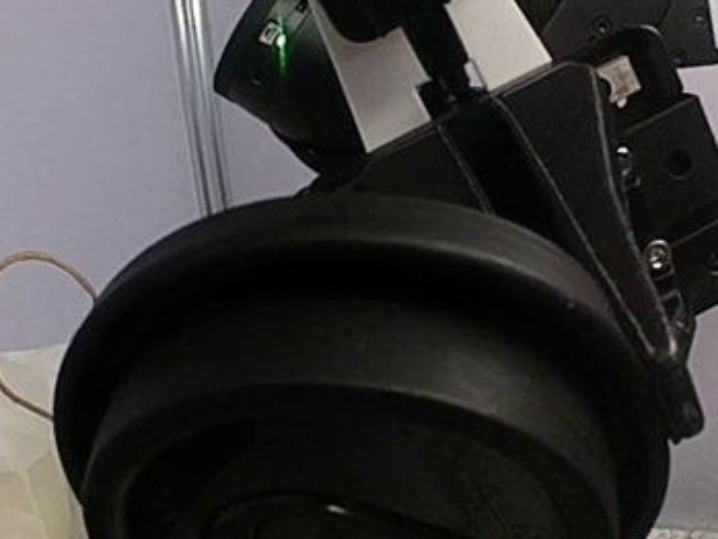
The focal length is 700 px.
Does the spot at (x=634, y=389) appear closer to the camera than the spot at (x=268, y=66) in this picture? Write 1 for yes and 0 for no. 1
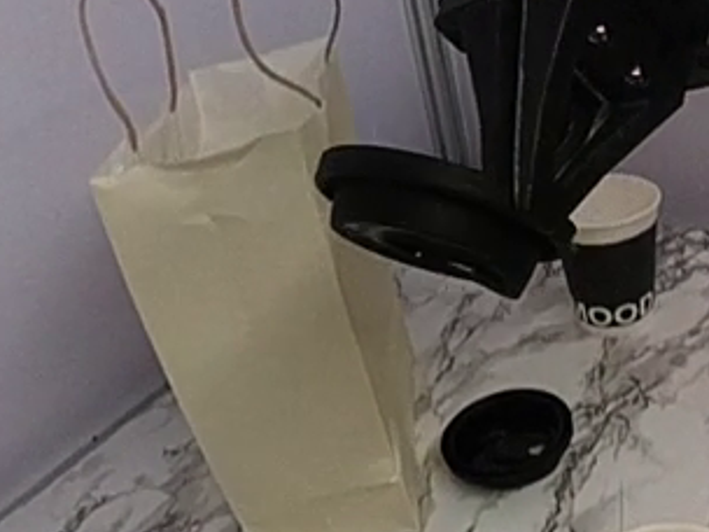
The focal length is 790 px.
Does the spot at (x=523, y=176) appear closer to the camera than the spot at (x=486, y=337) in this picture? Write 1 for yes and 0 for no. 1
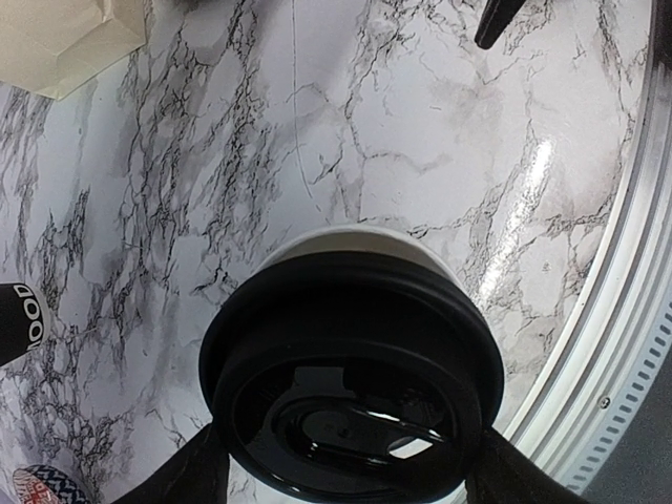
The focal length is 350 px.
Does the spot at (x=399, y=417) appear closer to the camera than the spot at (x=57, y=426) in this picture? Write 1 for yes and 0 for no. 1
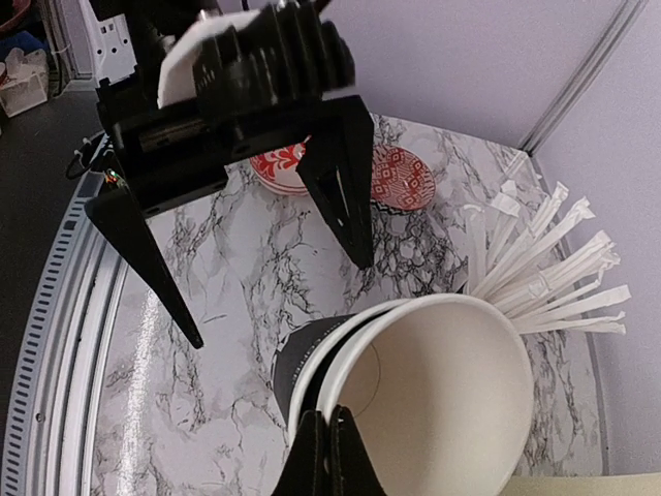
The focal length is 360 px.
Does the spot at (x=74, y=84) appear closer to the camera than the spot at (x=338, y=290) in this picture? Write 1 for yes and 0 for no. 0
